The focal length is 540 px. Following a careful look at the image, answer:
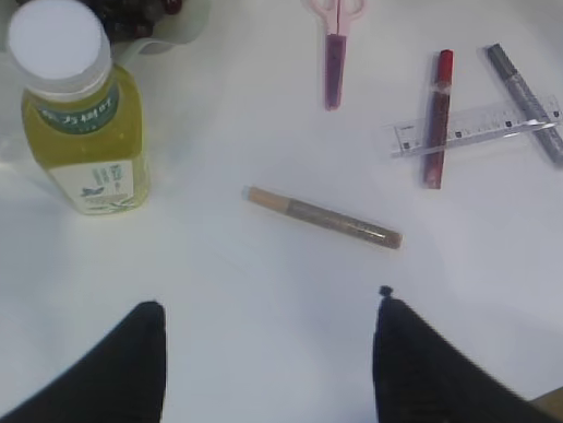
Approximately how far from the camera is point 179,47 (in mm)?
444

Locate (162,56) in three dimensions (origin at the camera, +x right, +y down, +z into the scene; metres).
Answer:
(-0.099, -0.128, 0.439)

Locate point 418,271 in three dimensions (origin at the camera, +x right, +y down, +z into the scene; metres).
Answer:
(0.112, 0.049, 0.445)

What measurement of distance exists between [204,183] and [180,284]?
0.082m

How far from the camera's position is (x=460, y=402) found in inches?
3.16

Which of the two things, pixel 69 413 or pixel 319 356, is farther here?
pixel 319 356

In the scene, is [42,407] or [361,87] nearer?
[42,407]

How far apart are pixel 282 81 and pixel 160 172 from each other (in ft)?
0.428

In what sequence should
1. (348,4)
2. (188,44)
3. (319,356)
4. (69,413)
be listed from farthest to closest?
(348,4)
(188,44)
(319,356)
(69,413)

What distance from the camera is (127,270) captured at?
397 mm

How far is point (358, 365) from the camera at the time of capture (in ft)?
1.373

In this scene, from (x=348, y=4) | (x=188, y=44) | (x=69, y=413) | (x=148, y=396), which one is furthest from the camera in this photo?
(x=348, y=4)

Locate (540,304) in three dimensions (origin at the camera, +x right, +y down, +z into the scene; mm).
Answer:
(216, 77, 462)

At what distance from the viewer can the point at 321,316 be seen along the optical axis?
42.0cm

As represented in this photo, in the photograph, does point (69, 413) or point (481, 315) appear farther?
point (481, 315)

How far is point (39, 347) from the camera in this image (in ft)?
1.226

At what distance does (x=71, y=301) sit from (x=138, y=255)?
0.056m

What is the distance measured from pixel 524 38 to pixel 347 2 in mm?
175

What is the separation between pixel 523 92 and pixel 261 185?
26.1cm

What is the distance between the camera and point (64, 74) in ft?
0.705

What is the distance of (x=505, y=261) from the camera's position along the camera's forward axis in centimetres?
46.4

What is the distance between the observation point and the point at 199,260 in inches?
16.12

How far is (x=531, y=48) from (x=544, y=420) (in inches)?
20.41
